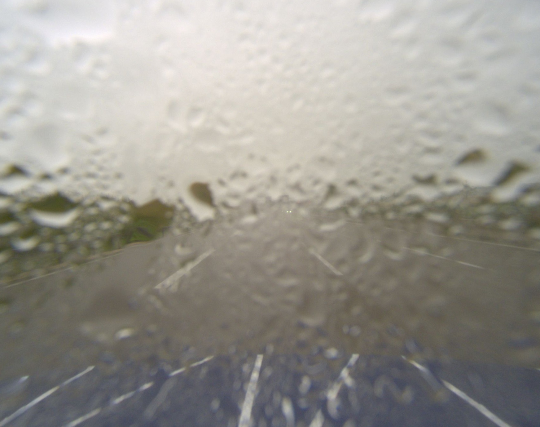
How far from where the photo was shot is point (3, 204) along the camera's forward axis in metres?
14.4

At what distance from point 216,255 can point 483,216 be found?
1280 centimetres

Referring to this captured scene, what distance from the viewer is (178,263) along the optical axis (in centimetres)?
939

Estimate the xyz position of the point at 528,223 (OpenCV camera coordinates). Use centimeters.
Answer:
(1043, 39, 1179)

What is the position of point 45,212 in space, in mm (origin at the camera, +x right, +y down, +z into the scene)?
(-13155, -46, 16003)

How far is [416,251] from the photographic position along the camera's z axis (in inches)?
412

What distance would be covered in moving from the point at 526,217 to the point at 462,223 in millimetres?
3035

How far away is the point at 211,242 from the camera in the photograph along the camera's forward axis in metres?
15.1

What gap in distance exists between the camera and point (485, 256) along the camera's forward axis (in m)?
9.12

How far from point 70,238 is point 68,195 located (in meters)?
7.99

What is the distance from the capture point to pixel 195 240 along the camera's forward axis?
16433 mm

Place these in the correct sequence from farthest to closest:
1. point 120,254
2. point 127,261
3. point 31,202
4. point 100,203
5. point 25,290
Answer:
point 100,203 > point 31,202 > point 120,254 > point 127,261 > point 25,290

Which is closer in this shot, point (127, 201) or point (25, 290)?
point (25, 290)

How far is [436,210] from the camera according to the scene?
1764cm

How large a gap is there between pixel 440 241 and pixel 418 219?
654cm

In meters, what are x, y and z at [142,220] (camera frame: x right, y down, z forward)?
(-11.93, 0.63, 25.87)

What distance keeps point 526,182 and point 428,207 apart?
1320 inches

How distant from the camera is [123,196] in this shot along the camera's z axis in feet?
90.8

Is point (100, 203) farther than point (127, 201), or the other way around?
point (127, 201)

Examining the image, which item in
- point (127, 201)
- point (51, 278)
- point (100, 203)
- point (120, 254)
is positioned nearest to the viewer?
point (51, 278)

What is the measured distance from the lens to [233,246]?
9350 millimetres

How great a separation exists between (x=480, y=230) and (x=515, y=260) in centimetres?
591

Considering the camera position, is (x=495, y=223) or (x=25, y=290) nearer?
(x=25, y=290)
